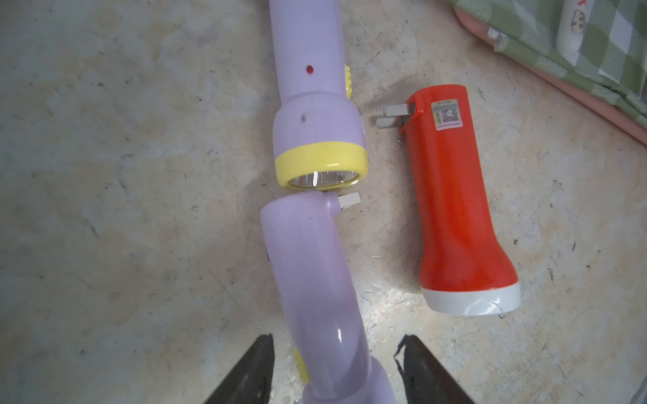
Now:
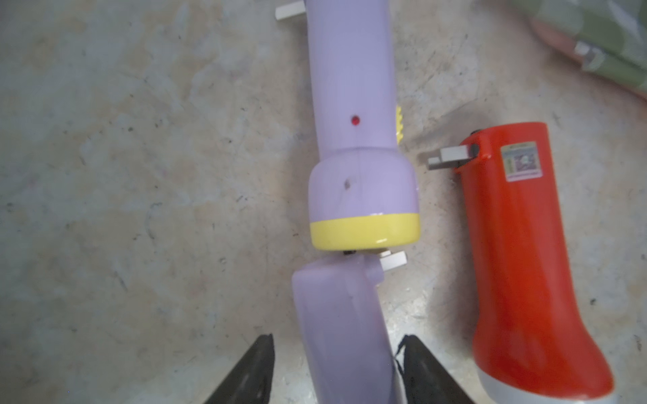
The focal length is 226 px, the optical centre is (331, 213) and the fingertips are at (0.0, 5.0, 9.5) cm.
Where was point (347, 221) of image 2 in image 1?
[304, 148]
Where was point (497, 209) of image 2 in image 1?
[430, 153]
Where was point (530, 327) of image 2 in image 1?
[457, 246]
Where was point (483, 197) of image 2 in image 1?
[420, 144]
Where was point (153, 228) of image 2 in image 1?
[124, 178]
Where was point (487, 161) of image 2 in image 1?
[421, 115]
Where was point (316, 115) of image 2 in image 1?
[277, 67]
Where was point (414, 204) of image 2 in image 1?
[361, 141]
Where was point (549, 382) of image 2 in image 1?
[470, 281]
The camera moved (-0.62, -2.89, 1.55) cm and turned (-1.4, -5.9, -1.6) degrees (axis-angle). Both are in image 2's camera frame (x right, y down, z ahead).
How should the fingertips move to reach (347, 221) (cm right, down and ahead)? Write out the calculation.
In image 1: (304, 148)
Lens distortion: small
Without the rotation = (304, 148) rotated by (1.4, 5.9, 1.6) degrees = (329, 142)
Shift in y = 142 − 221 = -79 px
Pixels from centre = 142 − 213 = -71 px
Depth = (focal length × move down − pixels from centre × move ahead) / shift = (226 × (-2.89) − (-71) × 1.55) / (-79) = (-653.14 − (-110.05)) / (-79) = -543.09 / (-79) = 6.9 cm
Right of the camera = (x − centre x) × depth / focal length = (347 − 331) × 6.9 / 226 = 0.5 cm
Down from the camera = (y − centre y) × depth / focal length = (221 − 213) × 6.9 / 226 = 0.2 cm
Offset = (right, down, depth) − fingertips = (0.5, 0.2, 6.9) − (0.0, 5.0, 9.5) = (0.5, -4.8, -2.6) cm
If I closed now, would that point be between the fingertips? no
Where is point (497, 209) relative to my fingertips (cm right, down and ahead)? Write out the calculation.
In image 1: (430, 153)
Lens distortion: small
Without the rotation = (430, 153) rotated by (1.4, 5.9, 1.6) degrees = (462, 147)
Shift in y = 147 − 209 = -62 px
Pixels from centre = 147 − 213 = -66 px
Depth = (focal length × move down − pixels from centre × move ahead) / shift = (226 × (-2.89) − (-66) × 1.55) / (-62) = (-653.14 − (-102.3)) / (-62) = -550.84 / (-62) = 8.9 cm
Right of the camera = (x − centre x) × depth / focal length = (497 − 331) × 8.9 / 226 = 6.5 cm
Down from the camera = (y − centre y) × depth / focal length = (209 − 213) × 8.9 / 226 = -0.2 cm
Offset = (right, down, depth) − fingertips = (6.5, -0.2, 8.9) − (0.0, 5.0, 9.5) = (6.5, -5.2, -0.6) cm
If I closed now, would that point be between the fingertips? no
